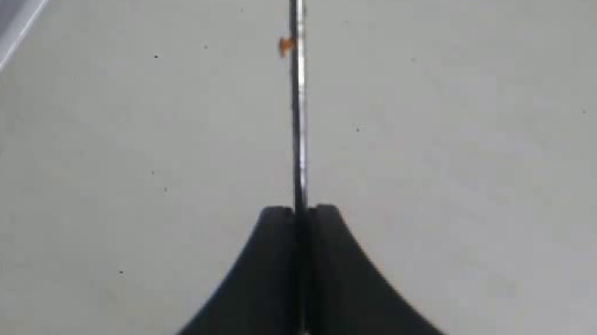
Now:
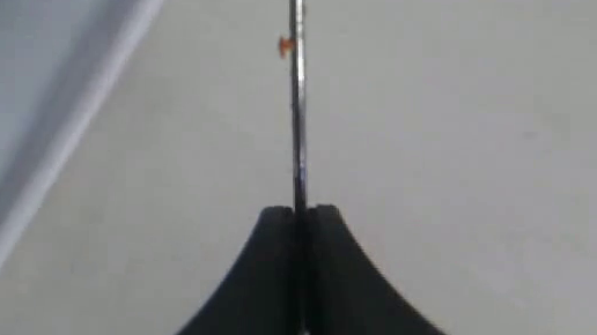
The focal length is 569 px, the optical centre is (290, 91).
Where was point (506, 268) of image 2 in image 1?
hidden
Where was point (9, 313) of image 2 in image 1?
out of view
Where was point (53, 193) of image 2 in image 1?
out of view
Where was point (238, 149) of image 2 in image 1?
[113, 160]
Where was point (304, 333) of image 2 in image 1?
on the gripper
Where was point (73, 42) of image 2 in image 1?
out of view
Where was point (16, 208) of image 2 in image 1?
out of view
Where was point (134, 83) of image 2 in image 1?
[9, 100]
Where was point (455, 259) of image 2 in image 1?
hidden
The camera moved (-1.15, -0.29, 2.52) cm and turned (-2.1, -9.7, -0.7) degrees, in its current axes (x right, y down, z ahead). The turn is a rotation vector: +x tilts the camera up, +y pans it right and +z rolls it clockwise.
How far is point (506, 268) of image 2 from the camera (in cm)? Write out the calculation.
In image 1: hidden, so can't triangulate
Estimated depth ~ 19.5 cm
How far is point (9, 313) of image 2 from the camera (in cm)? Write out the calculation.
In image 1: out of view, so can't triangulate
Estimated depth ~ 20.2 cm
